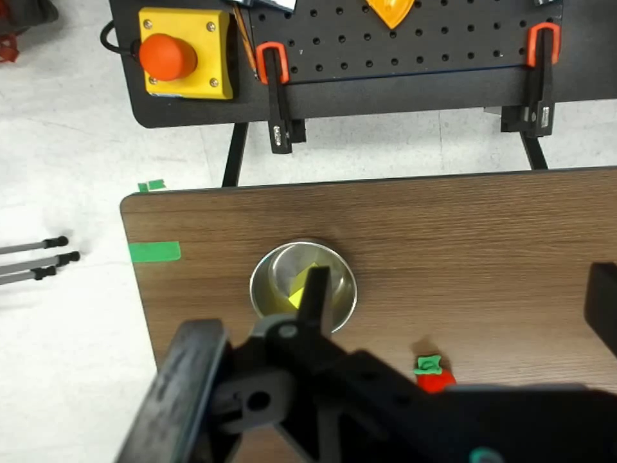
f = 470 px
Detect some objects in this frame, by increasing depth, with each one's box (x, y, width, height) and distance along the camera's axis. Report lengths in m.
orange plastic object: [139, 33, 58, 48], 0.402 m
yellow block: [138, 7, 95, 93], 0.433 m
black orange clamp: [501, 22, 60, 147], 0.455 m
black orange clamp: [255, 42, 50, 112], 0.459 m
black perforated board: [250, 0, 312, 83], 0.464 m
green tape: [129, 241, 52, 22], 0.560 m
metal bowl: [249, 240, 108, 92], 0.566 m
green tape: [413, 355, 29, 20], 0.580 m

